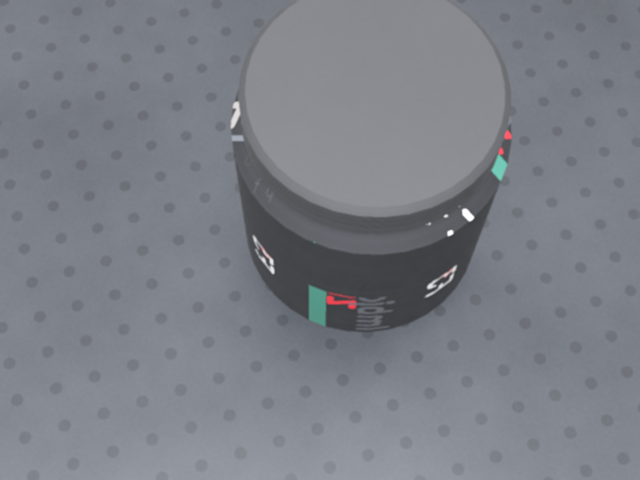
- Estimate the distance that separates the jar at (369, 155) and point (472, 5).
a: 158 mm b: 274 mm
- a
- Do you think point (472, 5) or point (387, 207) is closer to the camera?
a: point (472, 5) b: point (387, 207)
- b
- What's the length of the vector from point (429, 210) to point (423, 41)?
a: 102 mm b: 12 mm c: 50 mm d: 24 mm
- c
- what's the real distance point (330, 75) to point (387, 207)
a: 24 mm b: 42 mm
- b
